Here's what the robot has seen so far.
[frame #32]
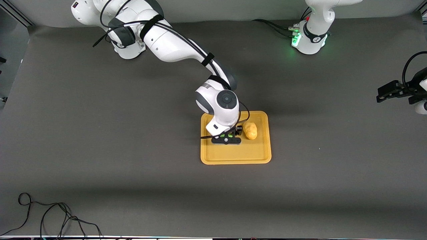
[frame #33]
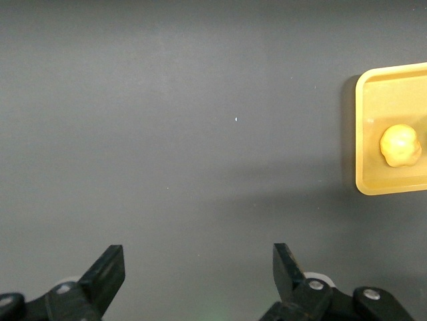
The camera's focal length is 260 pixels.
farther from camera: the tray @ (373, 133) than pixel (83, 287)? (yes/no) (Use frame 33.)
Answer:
Yes.
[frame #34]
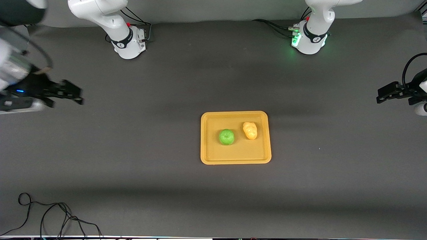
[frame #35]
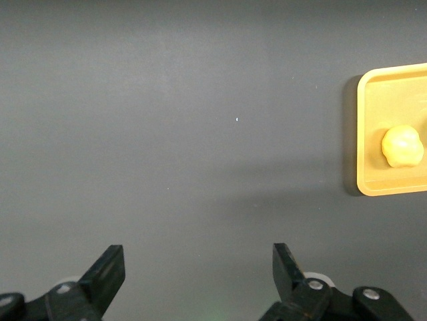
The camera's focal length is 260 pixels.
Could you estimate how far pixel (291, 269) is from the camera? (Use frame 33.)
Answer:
12.1 centimetres.
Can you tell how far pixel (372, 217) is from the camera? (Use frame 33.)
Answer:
60.1 centimetres.
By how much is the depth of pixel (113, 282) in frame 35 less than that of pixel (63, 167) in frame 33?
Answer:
45.1 centimetres.
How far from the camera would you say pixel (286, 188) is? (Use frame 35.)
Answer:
58.7 centimetres.
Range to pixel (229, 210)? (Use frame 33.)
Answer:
60.4 centimetres.
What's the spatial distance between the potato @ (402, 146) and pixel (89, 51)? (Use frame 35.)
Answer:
66.2 centimetres.
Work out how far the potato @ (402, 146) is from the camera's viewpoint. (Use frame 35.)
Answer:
51.0 centimetres.
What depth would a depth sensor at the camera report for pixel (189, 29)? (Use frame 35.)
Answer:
51.8 centimetres.
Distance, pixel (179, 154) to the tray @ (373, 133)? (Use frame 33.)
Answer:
42.6 centimetres.
